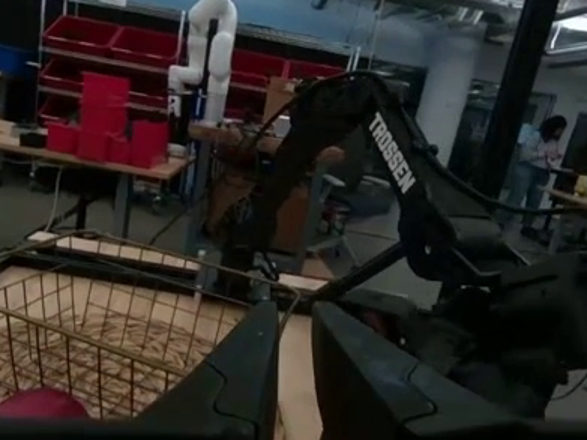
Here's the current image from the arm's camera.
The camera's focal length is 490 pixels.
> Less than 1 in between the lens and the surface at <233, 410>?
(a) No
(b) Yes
a
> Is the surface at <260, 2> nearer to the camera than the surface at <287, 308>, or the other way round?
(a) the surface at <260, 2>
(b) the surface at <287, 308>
b
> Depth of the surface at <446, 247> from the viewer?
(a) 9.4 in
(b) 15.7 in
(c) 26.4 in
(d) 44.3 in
b
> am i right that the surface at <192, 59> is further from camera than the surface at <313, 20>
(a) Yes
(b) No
b
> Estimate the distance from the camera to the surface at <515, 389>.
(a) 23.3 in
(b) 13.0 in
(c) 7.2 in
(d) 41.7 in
b
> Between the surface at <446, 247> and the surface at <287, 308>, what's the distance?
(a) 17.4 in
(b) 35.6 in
a
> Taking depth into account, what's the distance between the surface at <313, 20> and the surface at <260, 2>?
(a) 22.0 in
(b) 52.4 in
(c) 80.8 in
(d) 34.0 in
a
